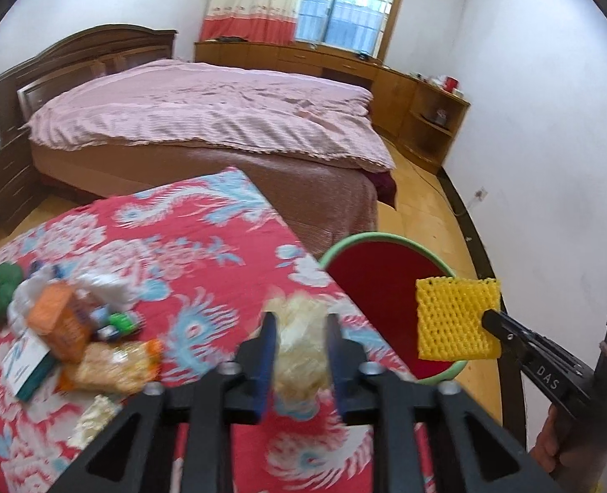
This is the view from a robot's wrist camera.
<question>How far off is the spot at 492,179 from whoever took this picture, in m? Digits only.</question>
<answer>1.265</answer>
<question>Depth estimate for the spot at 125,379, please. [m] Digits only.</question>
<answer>0.143</answer>
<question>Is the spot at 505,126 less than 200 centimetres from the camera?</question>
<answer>Yes</answer>
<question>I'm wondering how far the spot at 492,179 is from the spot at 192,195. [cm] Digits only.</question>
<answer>168.2</answer>
